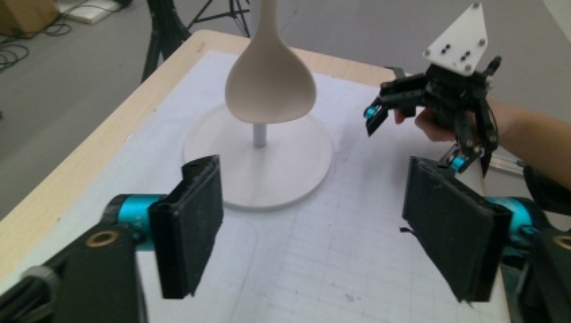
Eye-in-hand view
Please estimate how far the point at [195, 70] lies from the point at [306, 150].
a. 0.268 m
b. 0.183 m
a. 0.268 m

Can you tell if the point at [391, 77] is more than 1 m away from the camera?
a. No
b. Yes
a. No

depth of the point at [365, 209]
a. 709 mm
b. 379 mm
b. 379 mm

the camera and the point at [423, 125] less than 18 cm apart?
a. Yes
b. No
b. No

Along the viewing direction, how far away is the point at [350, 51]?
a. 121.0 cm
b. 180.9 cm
b. 180.9 cm

